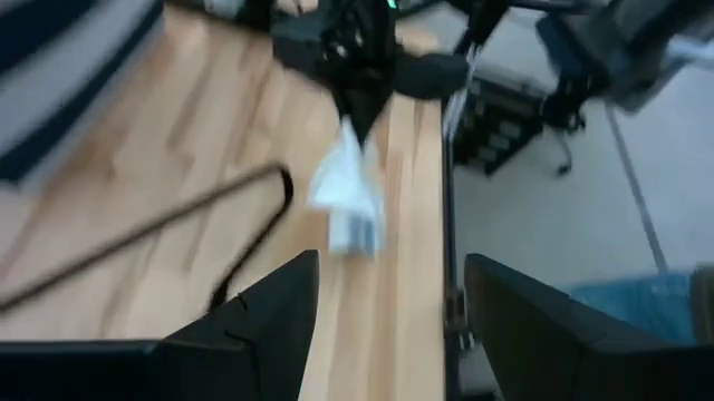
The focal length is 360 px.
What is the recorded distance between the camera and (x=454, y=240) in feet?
1.82

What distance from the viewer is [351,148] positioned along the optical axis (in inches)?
14.68

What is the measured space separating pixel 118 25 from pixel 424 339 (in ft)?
1.73

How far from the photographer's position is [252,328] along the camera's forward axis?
6.2 centimetres

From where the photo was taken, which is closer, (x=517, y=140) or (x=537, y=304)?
(x=537, y=304)

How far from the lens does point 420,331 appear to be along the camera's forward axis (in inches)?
18.37

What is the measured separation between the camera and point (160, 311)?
1.258ft

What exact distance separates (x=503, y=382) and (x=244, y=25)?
0.67 meters

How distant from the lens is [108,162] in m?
0.44

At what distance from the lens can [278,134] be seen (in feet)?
1.77

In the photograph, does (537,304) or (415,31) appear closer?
(537,304)

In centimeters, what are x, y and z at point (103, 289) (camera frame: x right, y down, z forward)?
(-27.0, 9.0, 37.6)

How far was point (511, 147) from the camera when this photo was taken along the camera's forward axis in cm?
79.0

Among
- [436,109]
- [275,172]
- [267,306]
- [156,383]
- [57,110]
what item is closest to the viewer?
[156,383]

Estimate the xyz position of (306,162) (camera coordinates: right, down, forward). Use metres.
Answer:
(-0.079, -0.062, 0.533)

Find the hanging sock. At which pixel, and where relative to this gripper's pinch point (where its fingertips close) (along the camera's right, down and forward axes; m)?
(349, 193), offset (-0.021, -0.030, 0.273)

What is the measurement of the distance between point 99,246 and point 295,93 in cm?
35.0

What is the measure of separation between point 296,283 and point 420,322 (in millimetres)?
425
